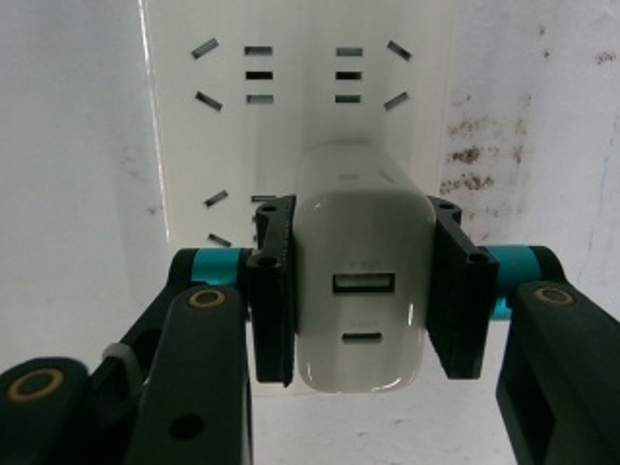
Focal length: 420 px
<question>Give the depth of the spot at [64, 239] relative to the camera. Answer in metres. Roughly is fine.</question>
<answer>0.15</answer>
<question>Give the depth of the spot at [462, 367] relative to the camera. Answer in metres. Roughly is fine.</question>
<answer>0.09</answer>
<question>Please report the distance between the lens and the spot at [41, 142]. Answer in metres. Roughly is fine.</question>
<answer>0.14</answer>
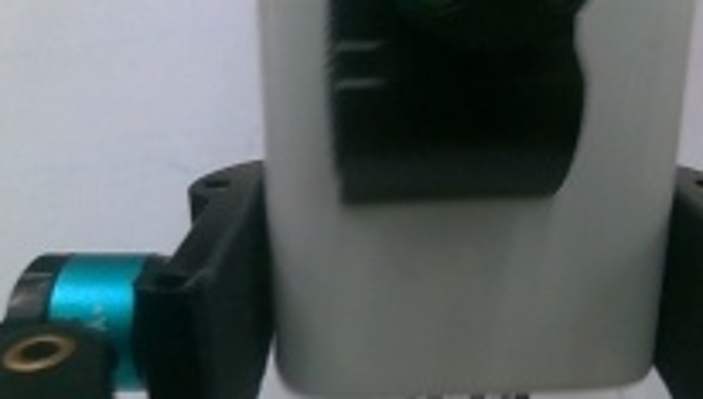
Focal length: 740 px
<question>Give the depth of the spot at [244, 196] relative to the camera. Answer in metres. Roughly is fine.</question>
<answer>0.10</answer>
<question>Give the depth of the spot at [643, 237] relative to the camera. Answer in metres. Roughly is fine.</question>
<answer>0.09</answer>
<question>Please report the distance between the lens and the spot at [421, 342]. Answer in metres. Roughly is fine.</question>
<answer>0.09</answer>
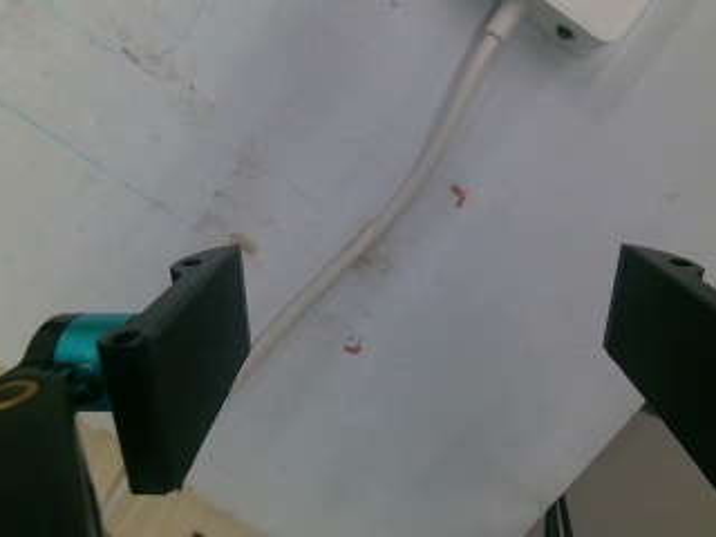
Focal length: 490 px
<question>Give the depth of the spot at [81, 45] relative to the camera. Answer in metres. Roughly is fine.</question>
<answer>0.24</answer>
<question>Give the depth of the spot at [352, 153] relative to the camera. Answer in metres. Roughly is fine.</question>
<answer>0.24</answer>
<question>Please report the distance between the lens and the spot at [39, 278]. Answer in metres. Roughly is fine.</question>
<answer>0.27</answer>
